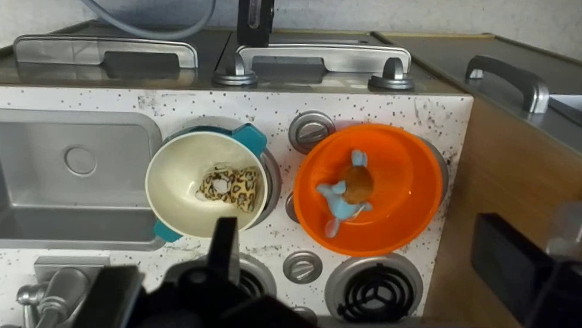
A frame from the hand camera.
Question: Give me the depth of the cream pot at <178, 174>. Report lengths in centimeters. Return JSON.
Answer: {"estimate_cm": 48.5}

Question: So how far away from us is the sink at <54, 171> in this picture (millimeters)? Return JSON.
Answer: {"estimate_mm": 539}

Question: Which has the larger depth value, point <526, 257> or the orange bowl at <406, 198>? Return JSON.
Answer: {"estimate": "orange bowl at <406, 198>"}

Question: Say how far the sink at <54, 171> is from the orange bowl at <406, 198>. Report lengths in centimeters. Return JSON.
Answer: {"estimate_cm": 42.9}

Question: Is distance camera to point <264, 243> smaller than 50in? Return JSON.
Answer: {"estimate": true}

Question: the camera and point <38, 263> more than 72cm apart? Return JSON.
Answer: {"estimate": false}

